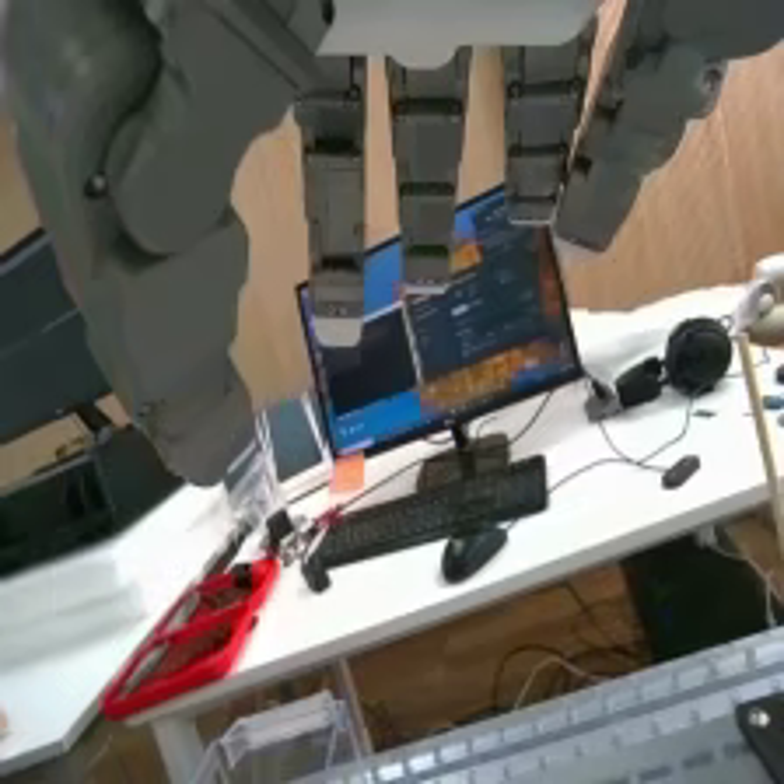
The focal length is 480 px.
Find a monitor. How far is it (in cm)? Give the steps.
Location: (502, 334)
Edge pixels: (312, 369), (558, 276)
Size in the image = sqrt((558 - 312)^2 + (369 - 276)^2) = 263 px
True size ≈ 54.2 cm
Distance = focal length * true size / size in the image = 480 * 54.2 / 263 = 98.9 cm
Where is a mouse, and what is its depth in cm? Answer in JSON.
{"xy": [463, 558], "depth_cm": 67.1}
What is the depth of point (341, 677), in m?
1.51
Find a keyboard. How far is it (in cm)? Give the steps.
Location: (516, 491)
Edge pixels: (319, 550), (543, 482)
Size in the image = sqrt((543 - 319)^2 + (550 - 482)^2) = 234 px
True size ≈ 42.3 cm
Distance = focal length * true size / size in the image = 480 * 42.3 / 234 = 86.8 cm
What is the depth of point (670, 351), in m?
0.91
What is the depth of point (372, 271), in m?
1.04
